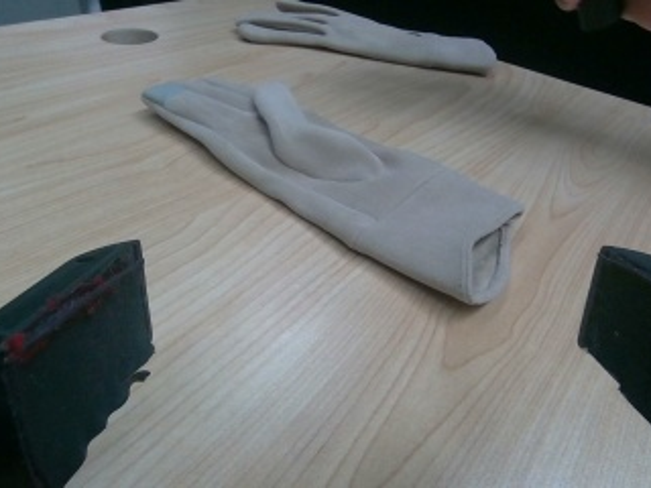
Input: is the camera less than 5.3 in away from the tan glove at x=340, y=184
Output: Nope
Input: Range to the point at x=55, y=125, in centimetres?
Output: Around 27 cm.
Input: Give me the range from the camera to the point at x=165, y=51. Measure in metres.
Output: 0.38 m.
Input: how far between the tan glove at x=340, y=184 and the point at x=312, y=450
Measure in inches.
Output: Straight line: 6 in.
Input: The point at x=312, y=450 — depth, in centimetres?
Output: Maybe 13 cm.
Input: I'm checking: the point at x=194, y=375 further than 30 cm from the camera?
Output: Nope
